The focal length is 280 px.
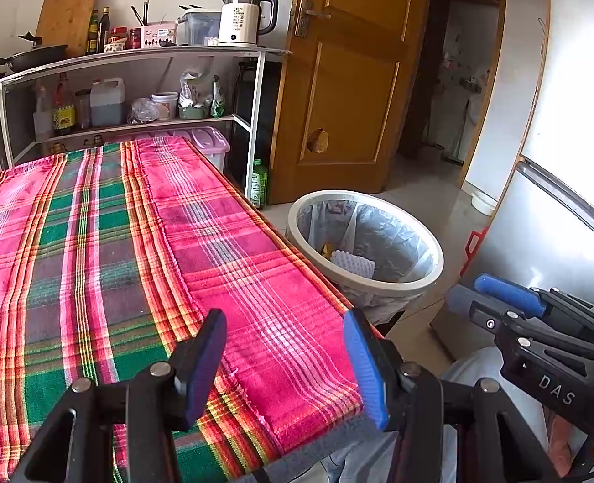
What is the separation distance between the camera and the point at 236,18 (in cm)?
72.4

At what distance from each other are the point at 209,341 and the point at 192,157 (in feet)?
1.30

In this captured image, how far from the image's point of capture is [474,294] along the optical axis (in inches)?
5.44

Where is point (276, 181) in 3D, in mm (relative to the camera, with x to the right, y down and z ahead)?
(-94, -279, 1297)

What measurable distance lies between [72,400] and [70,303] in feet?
0.52

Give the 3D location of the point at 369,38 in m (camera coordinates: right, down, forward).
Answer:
(0.355, -0.953, 1.037)

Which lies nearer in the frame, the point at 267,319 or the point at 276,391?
the point at 276,391

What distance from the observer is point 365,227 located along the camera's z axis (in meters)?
0.52

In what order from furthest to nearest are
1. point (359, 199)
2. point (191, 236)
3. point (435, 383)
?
1. point (359, 199)
2. point (191, 236)
3. point (435, 383)

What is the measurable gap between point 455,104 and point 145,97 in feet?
10.93

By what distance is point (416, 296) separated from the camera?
1.050ft

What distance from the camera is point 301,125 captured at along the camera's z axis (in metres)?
1.18

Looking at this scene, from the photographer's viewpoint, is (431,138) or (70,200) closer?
(70,200)

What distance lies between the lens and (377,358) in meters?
0.08

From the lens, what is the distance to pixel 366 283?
30.7cm

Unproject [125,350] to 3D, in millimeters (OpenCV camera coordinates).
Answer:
(-111, 71, 148)

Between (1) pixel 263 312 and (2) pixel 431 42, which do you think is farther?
(2) pixel 431 42

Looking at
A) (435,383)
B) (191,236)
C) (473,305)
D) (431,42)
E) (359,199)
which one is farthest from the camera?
(431,42)

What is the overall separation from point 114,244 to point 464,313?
28.8 centimetres

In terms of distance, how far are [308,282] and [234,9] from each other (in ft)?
3.23

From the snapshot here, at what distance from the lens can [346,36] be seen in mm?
987

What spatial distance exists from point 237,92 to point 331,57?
48.1cm

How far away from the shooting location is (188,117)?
3.623 feet
